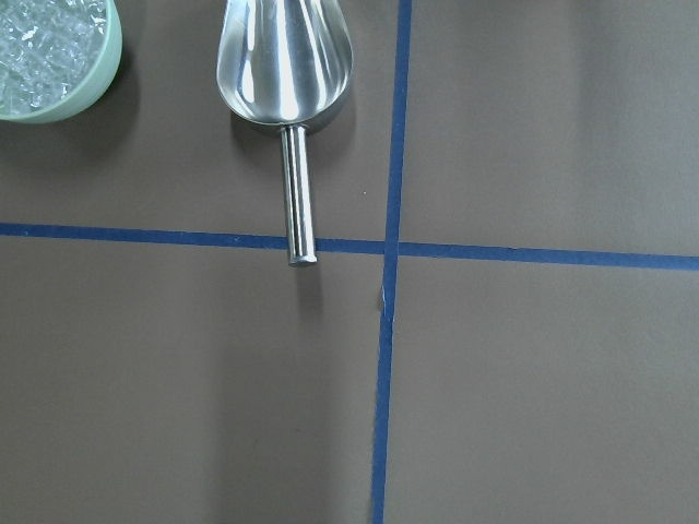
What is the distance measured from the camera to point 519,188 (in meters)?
0.375

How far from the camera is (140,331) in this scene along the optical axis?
0.386m

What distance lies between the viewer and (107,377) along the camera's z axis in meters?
0.385

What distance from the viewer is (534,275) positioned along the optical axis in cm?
36.9

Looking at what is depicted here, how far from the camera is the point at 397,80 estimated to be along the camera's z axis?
38.6 cm

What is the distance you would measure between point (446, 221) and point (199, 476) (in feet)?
0.868

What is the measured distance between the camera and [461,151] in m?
0.379

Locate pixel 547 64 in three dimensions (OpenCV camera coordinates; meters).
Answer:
(0.148, -0.147, 0.379)

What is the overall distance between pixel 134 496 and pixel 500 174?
1.196 ft

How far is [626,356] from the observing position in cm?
36.1

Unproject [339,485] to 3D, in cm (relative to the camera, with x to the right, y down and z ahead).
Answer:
(-0.9, 16.4, 36.8)

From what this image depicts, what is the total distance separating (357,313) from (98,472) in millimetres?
230

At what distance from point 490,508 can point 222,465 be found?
198 millimetres

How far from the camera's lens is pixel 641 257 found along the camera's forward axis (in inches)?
14.39

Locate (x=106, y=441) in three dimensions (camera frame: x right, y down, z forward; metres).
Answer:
(-0.185, 0.137, 0.382)

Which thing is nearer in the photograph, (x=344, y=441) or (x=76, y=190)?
(x=344, y=441)

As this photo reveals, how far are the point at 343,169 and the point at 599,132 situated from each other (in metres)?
0.191

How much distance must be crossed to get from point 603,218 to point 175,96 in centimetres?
33.9

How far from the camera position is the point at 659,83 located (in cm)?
37.3

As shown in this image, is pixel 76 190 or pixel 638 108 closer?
pixel 638 108

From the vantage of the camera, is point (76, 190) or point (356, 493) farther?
point (76, 190)
